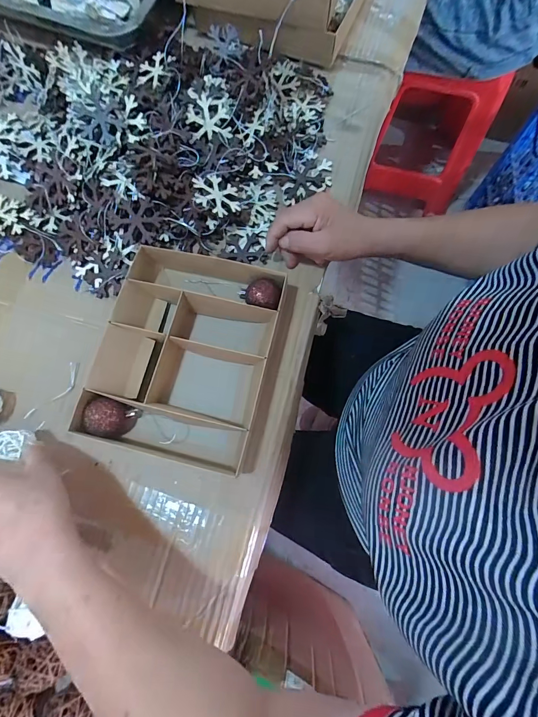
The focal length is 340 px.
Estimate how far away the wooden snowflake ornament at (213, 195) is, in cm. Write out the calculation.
Edges: (191, 180), (241, 209)
Physical size ~ 6.4 cm
Apparent size = sqrt((241 - 191)**2 + (209 - 180)**2) = 58 px
Depth = focal length * physical size / apparent size = 340 * 6.4 / 58 = 37.5 cm
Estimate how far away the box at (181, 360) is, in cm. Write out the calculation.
Edges: (213, 257), (160, 453)
Physical size ~ 20.9 cm
Apparent size = sqrt((213 - 160)**2 + (453 - 257)**2) = 203 px
Depth = focal length * physical size / apparent size = 340 * 20.9 / 203 = 35.0 cm
